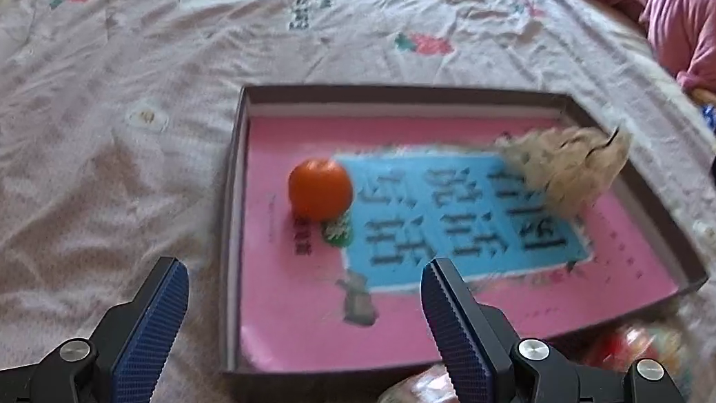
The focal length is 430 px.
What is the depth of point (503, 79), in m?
0.428
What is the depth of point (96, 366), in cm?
6.8
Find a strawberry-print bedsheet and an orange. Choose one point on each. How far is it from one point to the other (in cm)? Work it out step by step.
Strawberry-print bedsheet: pixel (57, 154), depth ≈ 27.0 cm
Orange: pixel (321, 192), depth ≈ 24.3 cm
Gap in the image plane ≈ 19.1 cm
Depth gap = 27.0 − 24.3 = 2.7 cm
Total distance = √(gap in the image plane² + depth gap²) = √(19.1² + 2.7²) = 19.3 cm
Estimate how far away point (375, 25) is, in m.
0.487
